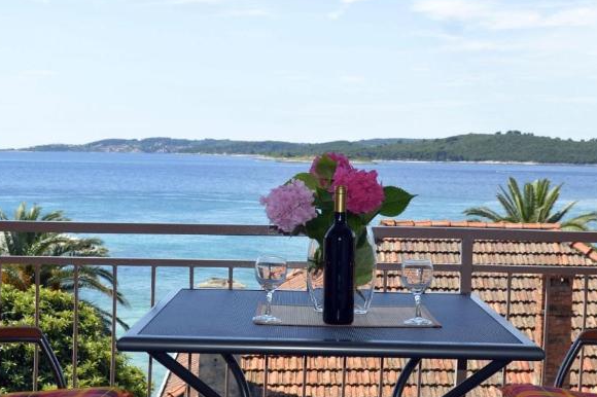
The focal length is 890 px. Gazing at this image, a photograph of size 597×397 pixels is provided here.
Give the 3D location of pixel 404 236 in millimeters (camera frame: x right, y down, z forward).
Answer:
(363, 129, 3044)

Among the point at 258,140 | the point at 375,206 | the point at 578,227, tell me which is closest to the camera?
the point at 375,206

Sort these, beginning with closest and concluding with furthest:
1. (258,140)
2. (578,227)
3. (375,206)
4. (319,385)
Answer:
(375,206) < (319,385) < (578,227) < (258,140)

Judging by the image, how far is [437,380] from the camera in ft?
36.5

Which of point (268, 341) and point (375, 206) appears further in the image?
point (375, 206)

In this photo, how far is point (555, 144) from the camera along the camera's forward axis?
35.0 meters

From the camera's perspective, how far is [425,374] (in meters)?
11.8

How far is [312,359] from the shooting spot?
8540 millimetres

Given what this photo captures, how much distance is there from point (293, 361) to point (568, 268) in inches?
276

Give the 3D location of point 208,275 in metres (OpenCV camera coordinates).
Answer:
(-3.54, 3.02, 35.02)

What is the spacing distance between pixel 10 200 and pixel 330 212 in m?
40.1

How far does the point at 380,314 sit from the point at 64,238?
2153 cm

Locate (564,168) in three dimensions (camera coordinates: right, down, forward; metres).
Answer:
(11.12, -1.27, 36.94)

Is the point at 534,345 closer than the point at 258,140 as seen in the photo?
Yes

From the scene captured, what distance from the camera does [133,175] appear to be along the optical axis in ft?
148

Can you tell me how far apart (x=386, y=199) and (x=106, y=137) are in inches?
1451

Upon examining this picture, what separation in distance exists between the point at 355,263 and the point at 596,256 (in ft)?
47.0

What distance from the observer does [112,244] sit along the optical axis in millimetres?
33215

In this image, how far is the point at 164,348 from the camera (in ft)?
6.92

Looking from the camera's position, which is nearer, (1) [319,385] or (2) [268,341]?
(2) [268,341]

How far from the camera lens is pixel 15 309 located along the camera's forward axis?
14432 mm

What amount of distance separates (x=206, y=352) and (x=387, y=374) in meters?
7.81

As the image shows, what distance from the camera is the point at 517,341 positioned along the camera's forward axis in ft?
7.19
